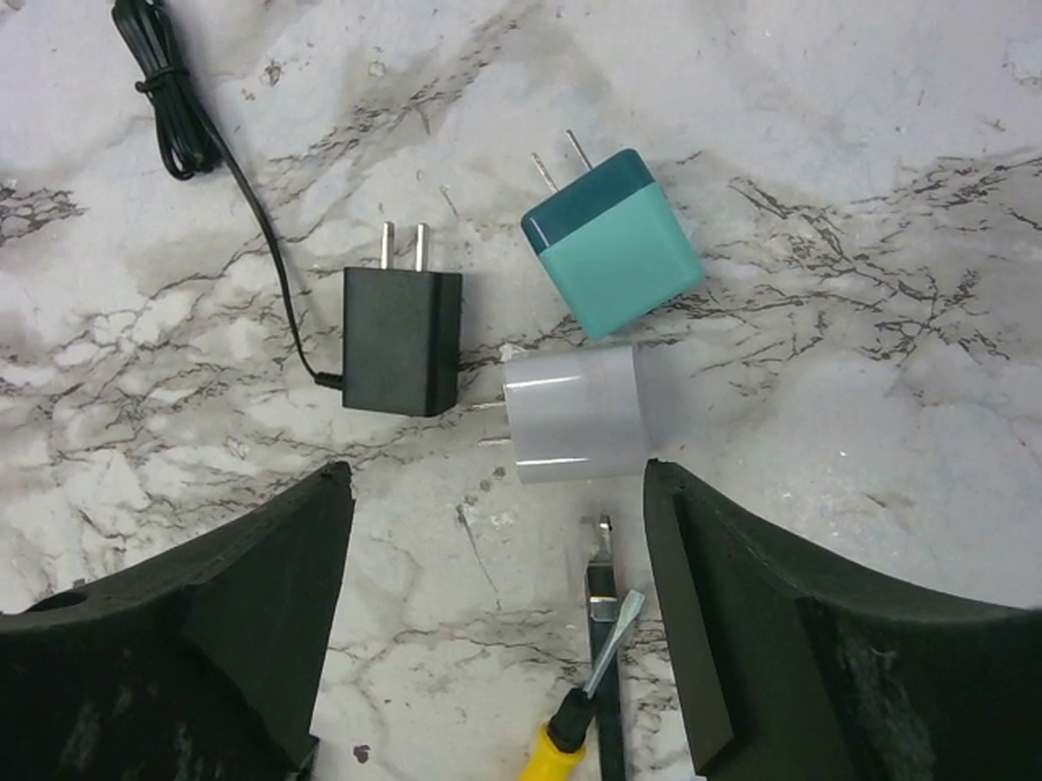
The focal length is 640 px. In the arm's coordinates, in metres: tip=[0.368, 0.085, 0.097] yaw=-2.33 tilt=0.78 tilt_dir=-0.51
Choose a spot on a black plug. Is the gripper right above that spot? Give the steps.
Black plug: pixel (399, 313)
Where the gripper would land: (548, 436)
Gap right in the image ≈ -0.049 m
Gap up in the image ≈ 0.039 m
Image right, in the arm's axes = (cos(yaw), sin(yaw)) = (cos(-2.33), sin(-2.33)) = (-0.688, -0.725)
Image up, in the arm's axes = (-sin(yaw), cos(yaw)) = (0.725, -0.688)
Move = gap right × image right + gap up × image up = -0.049 × (-0.688, -0.725) + 0.039 × (0.725, -0.688) = (0.062, 0.009) m
Goal = tip + move = (0.368, 0.085) + (0.062, 0.009) = (0.430, 0.094) m
Length of the move = √(0.062² + 0.009²) = 0.063 m
Lined up (within 0.02 m)? 0.063 ≥ 0.02, so no
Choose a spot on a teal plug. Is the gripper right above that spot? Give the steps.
Teal plug: pixel (609, 243)
Where the gripper would land: (548, 436)
Gap right in the image ≈ 0.020 m
Gap up in the image ≈ 0.059 m
Image right, in the arm's axes = (cos(yaw), sin(yaw)) = (cos(-2.33), sin(-2.33)) = (-0.688, -0.725)
Image up, in the arm's axes = (-sin(yaw), cos(yaw)) = (0.725, -0.688)
Move = gap right × image right + gap up × image up = 0.020 × (-0.688, -0.725) + 0.059 × (0.725, -0.688) = (0.029, -0.055) m
Goal = tip + move = (0.368, 0.085) + (0.029, -0.055) = (0.397, 0.030) m
Length of the move = √(0.029² + (-0.055)²) = 0.062 m
Lined up (within 0.02 m)? 0.062 ≥ 0.02, so no
